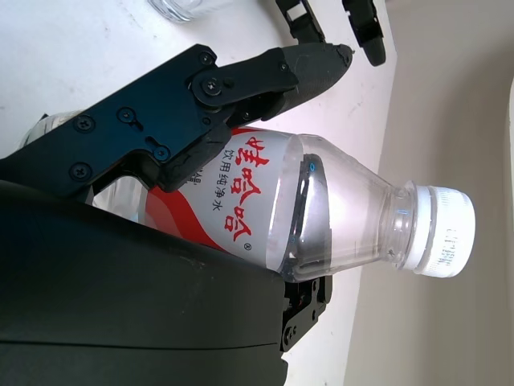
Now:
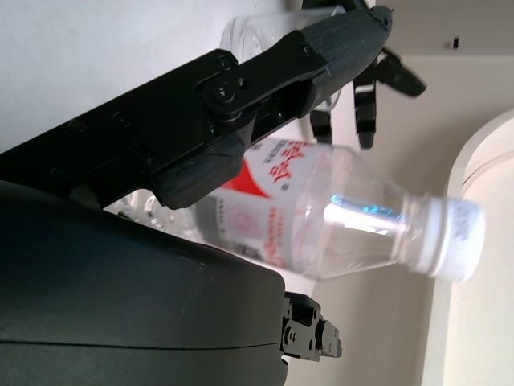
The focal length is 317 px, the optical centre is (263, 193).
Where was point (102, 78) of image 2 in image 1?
out of view
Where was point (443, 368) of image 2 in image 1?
out of view
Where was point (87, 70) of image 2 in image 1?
out of view
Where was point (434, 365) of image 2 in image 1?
out of view
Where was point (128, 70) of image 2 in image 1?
out of view
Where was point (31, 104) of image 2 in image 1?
out of view
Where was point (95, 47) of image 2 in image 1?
out of view
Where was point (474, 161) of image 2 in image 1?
out of view
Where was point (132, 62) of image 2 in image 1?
out of view
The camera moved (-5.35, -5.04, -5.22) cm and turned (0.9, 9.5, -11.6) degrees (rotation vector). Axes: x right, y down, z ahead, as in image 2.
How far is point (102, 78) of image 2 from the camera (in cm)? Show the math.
Match in image 1: out of view, so can't triangulate
Depth: about 14.9 cm
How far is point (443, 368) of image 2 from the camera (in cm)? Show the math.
Match in image 1: out of view, so can't triangulate
Depth: about 78.8 cm
